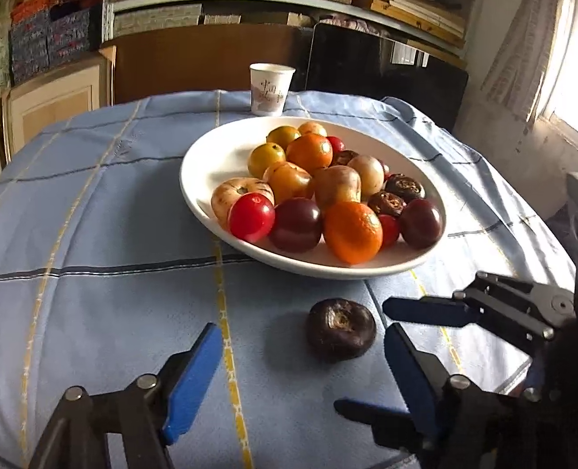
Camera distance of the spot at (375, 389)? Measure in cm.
14.0 centimeters
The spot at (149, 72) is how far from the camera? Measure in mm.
912 millimeters
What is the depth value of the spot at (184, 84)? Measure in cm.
100.4 centimeters
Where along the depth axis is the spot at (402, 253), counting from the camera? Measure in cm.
20.3 centimeters
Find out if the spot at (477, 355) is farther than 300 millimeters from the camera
no
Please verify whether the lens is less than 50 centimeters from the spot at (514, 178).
no
